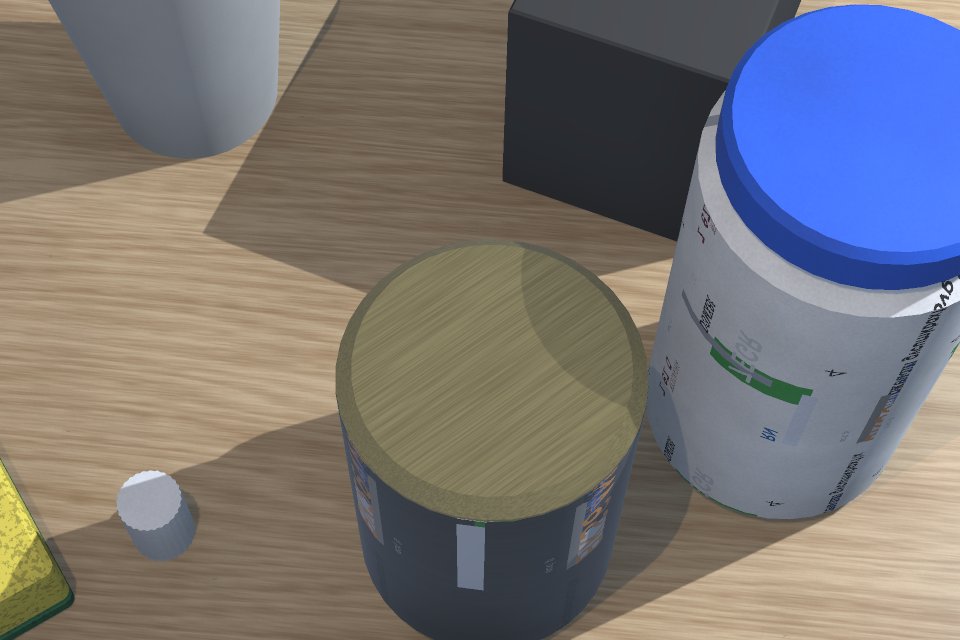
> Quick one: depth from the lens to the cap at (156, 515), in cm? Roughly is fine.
44
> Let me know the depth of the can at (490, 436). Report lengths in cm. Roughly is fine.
36
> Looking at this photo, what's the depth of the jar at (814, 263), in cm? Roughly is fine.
34
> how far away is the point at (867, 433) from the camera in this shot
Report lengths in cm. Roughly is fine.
41
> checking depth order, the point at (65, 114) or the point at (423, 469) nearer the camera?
point at (423, 469)
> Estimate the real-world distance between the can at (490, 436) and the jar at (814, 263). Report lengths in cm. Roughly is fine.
8
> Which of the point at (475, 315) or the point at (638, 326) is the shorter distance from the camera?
point at (475, 315)
